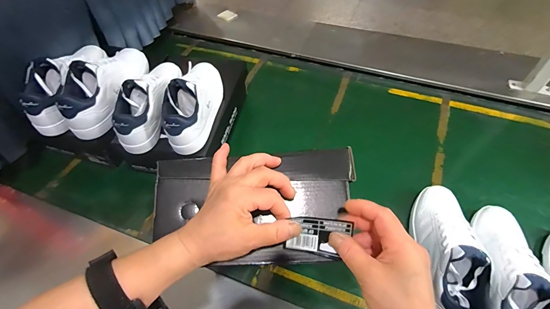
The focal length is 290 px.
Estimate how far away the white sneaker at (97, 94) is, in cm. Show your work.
Opposite edges: (136, 49), (78, 138)
True span parallel to the image plane: about 25.6 cm
Span in pixels = sqrt((136 - 78)^2 + (138 - 49)^2) = 106 px
Distance from the camera = focal length * true span / span in pixels = 290 * 25.6 / 106 = 70.0 cm
